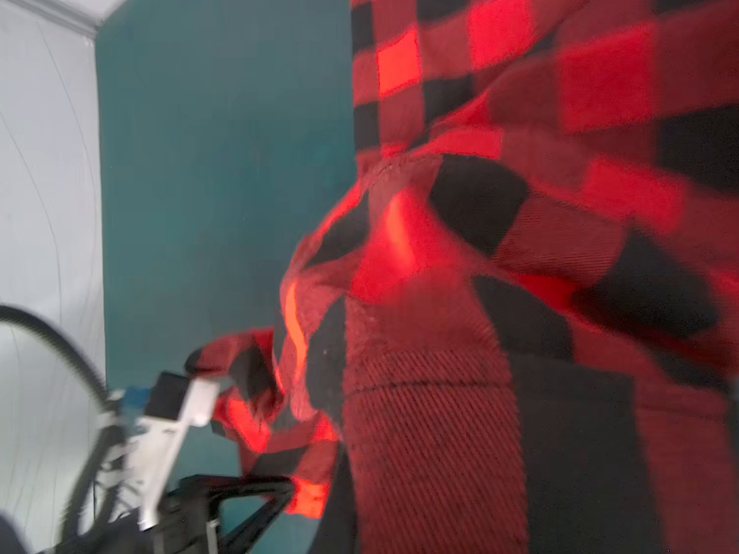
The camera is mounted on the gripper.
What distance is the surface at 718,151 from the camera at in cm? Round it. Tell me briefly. Estimated at 15 cm.
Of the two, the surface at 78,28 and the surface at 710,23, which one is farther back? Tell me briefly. The surface at 78,28 is further.
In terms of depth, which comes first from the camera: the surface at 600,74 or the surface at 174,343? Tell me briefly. the surface at 600,74
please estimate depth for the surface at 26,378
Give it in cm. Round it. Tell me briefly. The camera is 51 cm from the surface at 26,378.
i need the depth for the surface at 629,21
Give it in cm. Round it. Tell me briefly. I'd say 16 cm.
